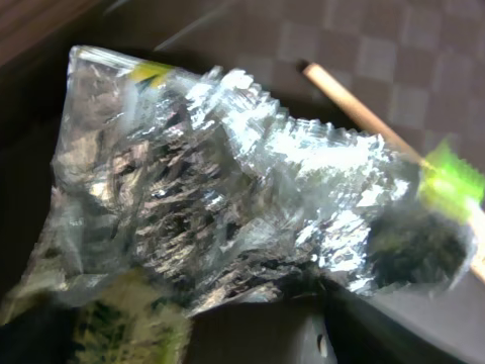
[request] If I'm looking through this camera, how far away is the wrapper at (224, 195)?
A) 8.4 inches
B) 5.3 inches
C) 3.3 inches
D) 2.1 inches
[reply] C) 3.3 inches
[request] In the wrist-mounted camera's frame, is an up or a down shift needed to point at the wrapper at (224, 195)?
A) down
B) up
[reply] B) up
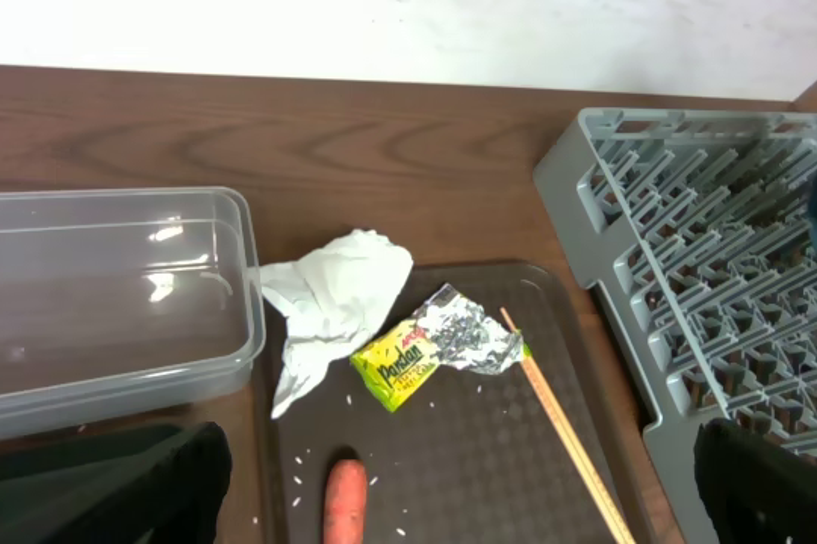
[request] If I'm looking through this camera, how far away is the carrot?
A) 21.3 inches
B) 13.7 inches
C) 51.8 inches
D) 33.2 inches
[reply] B) 13.7 inches
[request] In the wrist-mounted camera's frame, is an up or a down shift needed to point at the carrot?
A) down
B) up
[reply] A) down
